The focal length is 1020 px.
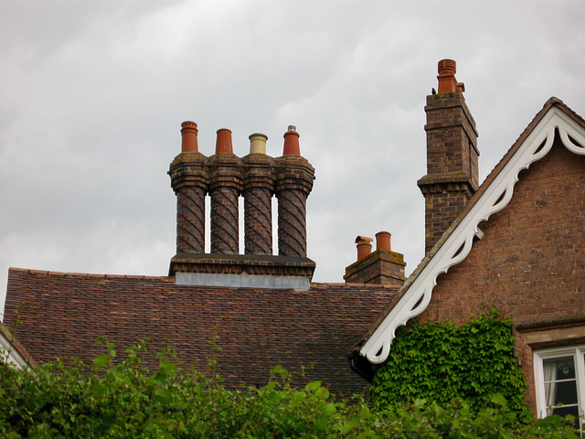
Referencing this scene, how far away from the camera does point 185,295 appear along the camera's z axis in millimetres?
17203

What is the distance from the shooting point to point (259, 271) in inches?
706

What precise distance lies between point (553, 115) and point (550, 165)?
2.12ft

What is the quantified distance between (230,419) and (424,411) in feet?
6.82

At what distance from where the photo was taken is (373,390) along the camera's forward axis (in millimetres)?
12992

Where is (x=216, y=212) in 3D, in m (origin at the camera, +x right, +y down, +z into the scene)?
(-1.40, -0.13, 18.72)

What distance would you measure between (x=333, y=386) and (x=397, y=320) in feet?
7.27

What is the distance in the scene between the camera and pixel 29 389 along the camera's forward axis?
9.74m

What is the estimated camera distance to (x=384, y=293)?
58.0ft

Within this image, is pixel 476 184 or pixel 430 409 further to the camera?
pixel 476 184

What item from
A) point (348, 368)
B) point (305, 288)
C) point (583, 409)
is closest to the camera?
point (583, 409)

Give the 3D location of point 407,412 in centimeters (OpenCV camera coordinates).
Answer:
(116, 194, 1029)

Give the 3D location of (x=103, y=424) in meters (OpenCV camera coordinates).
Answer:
(-1.68, 1.83, 9.10)

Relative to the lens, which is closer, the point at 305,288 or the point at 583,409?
the point at 583,409

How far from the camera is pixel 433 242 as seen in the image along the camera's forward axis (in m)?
15.7

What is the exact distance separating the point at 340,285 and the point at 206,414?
873 cm

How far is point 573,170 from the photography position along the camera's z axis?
13.0 meters

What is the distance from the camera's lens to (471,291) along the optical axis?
12.9 metres

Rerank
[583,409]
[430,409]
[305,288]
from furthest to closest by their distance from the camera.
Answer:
1. [305,288]
2. [583,409]
3. [430,409]

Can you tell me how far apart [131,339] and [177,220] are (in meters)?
3.82

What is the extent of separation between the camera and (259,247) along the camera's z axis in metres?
18.6

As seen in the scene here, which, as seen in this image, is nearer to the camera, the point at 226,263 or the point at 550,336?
the point at 550,336

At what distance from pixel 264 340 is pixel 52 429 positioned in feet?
21.3
